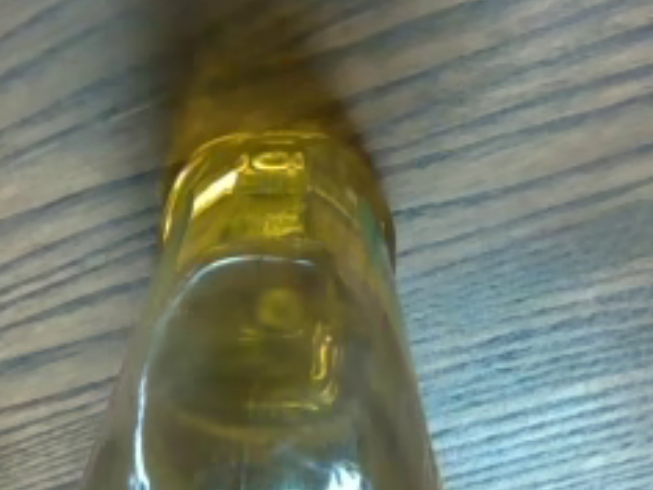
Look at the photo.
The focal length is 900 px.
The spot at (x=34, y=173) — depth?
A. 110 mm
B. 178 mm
B.
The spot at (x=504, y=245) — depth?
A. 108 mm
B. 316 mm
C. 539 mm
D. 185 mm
D.
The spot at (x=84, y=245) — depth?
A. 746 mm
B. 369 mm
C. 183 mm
C.
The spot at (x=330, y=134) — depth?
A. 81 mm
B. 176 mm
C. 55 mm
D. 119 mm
B.
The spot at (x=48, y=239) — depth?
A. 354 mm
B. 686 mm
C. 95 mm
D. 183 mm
D.
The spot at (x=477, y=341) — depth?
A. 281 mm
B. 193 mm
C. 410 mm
B.
